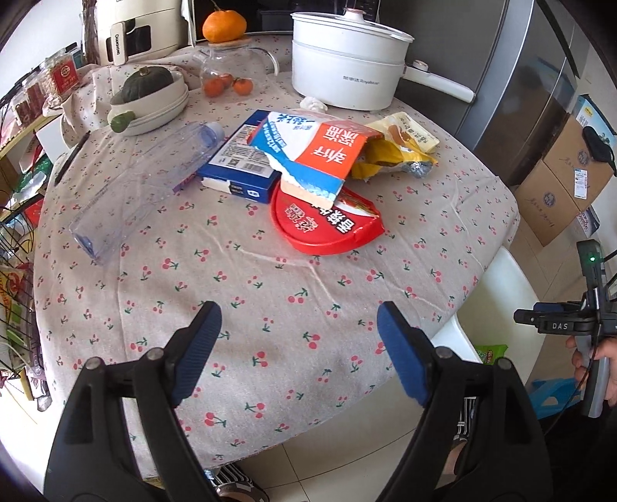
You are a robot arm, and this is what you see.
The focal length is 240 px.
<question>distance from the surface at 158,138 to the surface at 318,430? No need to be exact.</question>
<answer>~624 millimeters</answer>
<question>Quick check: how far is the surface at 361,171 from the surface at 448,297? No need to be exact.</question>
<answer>~174 millimeters</answer>
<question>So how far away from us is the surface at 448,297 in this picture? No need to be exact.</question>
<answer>~212 millimeters</answer>
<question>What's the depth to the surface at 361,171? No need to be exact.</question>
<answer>~264 millimeters</answer>
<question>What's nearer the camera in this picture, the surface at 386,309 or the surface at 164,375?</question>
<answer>the surface at 164,375</answer>
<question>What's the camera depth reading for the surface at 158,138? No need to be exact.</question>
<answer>~321 millimeters</answer>
